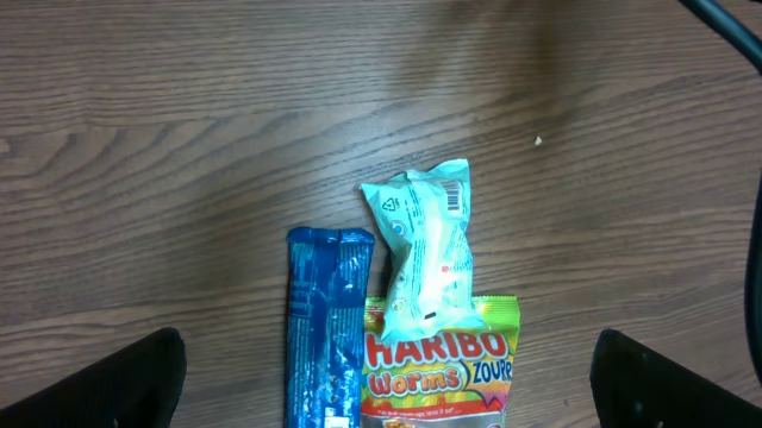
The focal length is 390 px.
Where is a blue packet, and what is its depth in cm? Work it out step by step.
Pixel: (331, 251)
Opposite edges: (288, 327), (363, 328)
Span in the image = sqrt((363 - 288)^2 + (328 - 327)^2) = 75 px
True span ≈ 5.2 cm
Distance = focal length * true span / span in the image = 390 * 5.2 / 75 = 27.0 cm
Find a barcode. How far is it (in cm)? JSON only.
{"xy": [450, 186], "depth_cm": 27.7}
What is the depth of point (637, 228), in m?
0.341
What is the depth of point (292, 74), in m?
0.281
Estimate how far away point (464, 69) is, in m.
0.304
